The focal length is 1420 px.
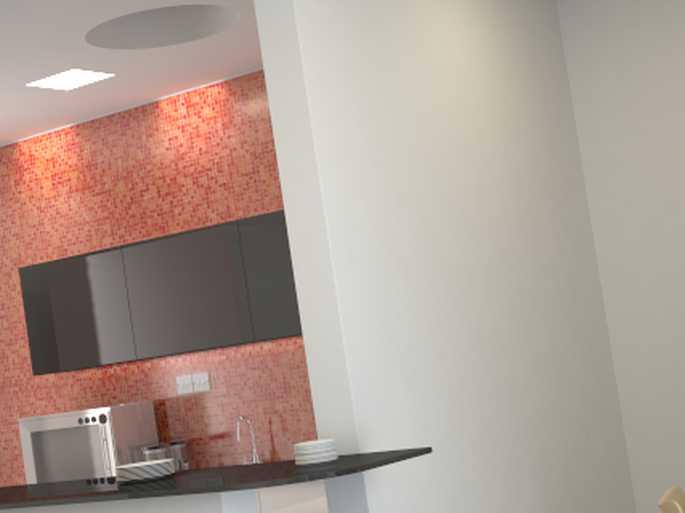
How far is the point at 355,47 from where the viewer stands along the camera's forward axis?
17.2 ft

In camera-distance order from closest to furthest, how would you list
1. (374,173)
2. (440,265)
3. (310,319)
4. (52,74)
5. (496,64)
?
(310,319), (374,173), (440,265), (496,64), (52,74)

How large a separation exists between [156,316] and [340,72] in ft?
10.2

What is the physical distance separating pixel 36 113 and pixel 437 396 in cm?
375

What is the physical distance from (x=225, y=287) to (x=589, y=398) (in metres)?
2.07

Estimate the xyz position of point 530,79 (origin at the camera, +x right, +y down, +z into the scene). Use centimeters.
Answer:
(84, -80, 664)

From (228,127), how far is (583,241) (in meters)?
2.22

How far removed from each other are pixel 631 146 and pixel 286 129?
8.24 ft

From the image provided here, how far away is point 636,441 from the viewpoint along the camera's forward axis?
6916 millimetres

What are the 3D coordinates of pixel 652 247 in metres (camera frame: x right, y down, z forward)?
(1.43, -0.04, 6.87)

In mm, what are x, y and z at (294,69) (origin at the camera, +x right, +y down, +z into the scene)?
(-168, -640, 4917)

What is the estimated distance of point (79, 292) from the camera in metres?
8.17

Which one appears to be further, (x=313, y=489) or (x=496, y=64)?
(x=313, y=489)

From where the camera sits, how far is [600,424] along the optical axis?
6.70 m

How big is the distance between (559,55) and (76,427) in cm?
336

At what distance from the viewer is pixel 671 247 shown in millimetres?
6828

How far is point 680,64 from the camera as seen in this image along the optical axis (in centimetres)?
680

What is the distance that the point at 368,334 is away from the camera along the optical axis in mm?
4980

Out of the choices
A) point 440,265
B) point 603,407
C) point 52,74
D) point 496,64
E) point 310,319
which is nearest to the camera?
point 310,319

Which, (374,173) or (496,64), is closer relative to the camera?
(374,173)

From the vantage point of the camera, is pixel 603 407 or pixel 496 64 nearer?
pixel 496 64

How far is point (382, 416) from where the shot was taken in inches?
196

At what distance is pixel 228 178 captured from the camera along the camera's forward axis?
8.06 meters
